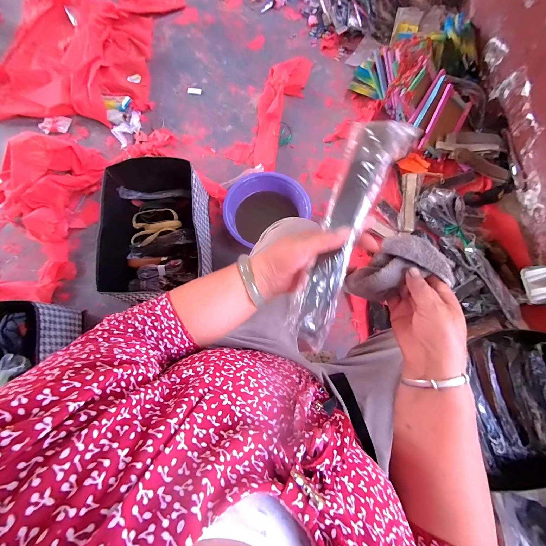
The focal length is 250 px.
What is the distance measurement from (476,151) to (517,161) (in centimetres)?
19.5

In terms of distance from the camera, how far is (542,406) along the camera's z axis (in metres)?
0.72

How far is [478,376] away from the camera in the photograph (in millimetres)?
734

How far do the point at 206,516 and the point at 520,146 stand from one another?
1587 mm

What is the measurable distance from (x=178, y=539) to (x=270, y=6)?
2034mm

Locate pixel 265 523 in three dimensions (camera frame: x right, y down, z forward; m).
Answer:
(-0.005, 0.169, 0.171)

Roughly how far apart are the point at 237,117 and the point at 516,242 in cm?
129.0

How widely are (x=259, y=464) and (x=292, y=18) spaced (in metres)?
1.90

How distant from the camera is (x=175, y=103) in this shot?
1173 mm

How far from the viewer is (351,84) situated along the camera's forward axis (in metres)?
1.23

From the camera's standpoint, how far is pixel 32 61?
1174 millimetres

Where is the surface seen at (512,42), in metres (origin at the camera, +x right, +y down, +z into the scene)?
(1.046, -1.011, 1.108)

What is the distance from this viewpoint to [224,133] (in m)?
1.11

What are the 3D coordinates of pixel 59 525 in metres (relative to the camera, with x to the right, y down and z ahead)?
(-0.101, 0.120, 0.120)

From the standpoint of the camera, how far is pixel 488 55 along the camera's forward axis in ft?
4.03

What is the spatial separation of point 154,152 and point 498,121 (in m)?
1.53

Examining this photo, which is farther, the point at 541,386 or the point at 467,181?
the point at 467,181

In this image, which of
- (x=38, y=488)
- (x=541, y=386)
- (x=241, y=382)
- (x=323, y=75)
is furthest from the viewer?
(x=323, y=75)

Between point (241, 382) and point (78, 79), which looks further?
point (78, 79)

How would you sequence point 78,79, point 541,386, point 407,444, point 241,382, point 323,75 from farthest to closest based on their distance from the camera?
point 323,75
point 78,79
point 541,386
point 407,444
point 241,382

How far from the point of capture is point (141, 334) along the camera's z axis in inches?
11.19

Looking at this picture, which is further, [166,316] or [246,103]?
[246,103]

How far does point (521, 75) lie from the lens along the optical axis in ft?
3.49
